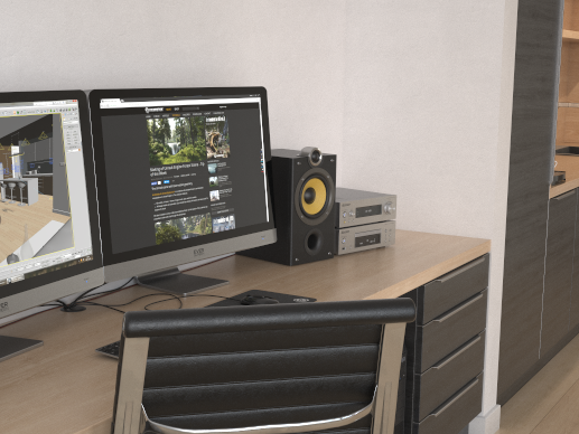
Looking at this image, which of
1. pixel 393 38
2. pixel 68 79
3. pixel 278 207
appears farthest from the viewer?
pixel 393 38

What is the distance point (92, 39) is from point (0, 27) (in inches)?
12.1

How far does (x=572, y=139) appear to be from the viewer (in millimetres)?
6628

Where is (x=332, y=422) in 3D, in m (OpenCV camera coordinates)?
(0.07, 0.33, 1.60)

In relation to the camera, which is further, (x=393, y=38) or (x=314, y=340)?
(x=393, y=38)

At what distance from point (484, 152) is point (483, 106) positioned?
160 mm

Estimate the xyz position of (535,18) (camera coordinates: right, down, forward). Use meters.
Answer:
(0.93, -0.75, 3.72)

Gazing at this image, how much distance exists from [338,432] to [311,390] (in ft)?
0.36

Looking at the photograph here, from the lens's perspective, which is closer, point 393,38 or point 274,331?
point 274,331

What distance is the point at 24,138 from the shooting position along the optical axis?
212cm

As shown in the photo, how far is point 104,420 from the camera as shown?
1700 millimetres

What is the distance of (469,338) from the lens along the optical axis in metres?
3.39

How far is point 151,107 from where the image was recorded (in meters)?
2.51

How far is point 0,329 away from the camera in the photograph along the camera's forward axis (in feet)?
7.35

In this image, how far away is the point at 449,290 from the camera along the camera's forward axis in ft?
10.4

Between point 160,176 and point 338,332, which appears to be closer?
point 338,332

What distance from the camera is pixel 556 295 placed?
14.4ft

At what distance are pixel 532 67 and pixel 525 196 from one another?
0.49m

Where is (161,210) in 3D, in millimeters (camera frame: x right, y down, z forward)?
(-326, -16, 2540)

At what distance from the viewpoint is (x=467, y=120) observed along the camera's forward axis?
137 inches

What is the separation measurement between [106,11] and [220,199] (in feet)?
1.93

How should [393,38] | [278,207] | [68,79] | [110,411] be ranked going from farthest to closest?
[393,38], [278,207], [68,79], [110,411]

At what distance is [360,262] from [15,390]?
56.4 inches
